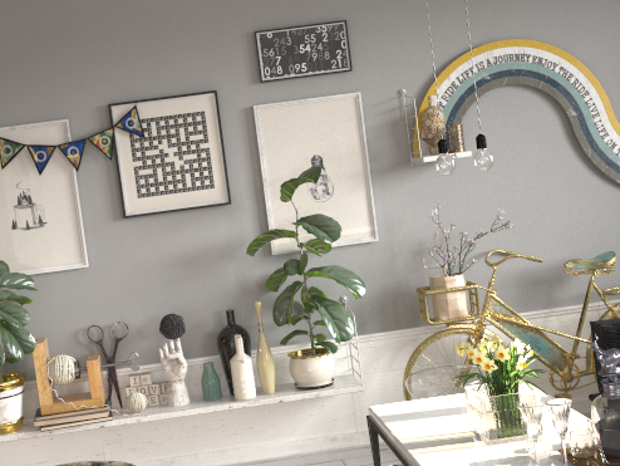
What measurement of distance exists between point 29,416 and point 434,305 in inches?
88.0

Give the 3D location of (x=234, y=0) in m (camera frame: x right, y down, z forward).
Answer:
(-0.40, -1.23, 5.87)

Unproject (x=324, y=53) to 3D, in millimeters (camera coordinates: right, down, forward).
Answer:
(74, -954, 5927)

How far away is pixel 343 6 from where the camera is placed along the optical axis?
595 cm

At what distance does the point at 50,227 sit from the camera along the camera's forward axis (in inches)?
228

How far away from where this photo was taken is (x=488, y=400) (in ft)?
13.0

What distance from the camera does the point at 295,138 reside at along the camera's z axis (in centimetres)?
593

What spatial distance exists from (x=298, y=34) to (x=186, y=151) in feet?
2.81

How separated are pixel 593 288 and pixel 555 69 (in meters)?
1.21

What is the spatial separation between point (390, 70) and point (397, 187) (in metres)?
0.63

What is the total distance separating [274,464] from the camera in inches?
232

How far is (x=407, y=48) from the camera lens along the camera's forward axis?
19.7 ft

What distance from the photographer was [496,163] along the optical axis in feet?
20.0

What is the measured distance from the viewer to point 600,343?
5.63 m

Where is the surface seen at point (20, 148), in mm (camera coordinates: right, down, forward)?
(-1512, -440, 5709)

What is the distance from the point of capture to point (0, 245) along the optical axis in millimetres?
5757

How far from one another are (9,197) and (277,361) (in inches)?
66.1

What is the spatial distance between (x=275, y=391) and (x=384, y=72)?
5.89ft
